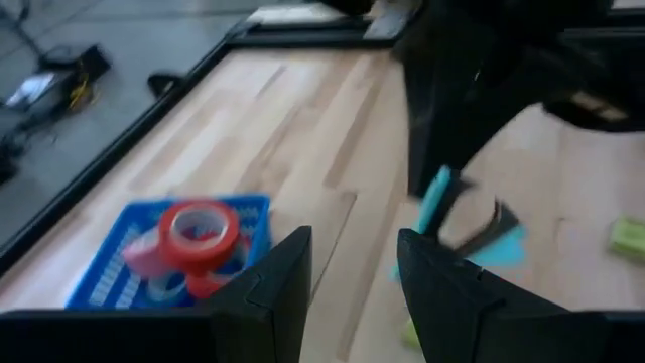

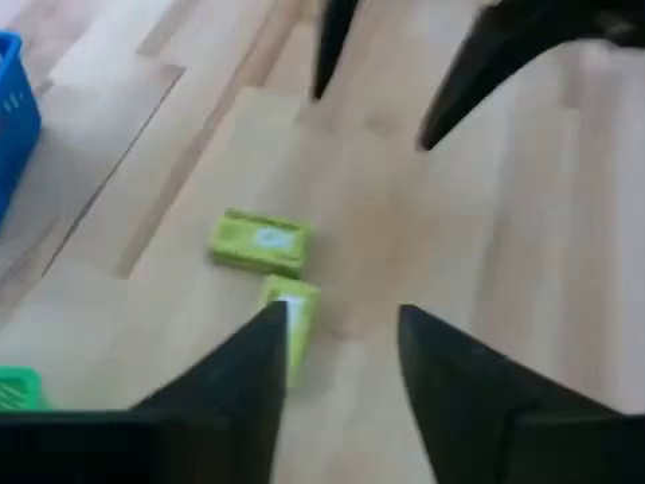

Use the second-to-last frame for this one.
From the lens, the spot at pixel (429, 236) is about 13.5 cm away.
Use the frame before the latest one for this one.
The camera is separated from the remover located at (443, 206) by 13.5 cm.
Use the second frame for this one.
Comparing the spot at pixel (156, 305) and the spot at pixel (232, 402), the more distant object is the spot at pixel (156, 305).
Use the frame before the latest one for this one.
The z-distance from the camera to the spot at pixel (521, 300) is 6.0 cm.
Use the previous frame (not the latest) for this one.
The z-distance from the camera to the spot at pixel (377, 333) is 24.4 cm.
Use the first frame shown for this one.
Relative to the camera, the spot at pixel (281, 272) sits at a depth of 7.3 cm.
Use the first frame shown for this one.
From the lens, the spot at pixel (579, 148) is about 31.7 cm away.
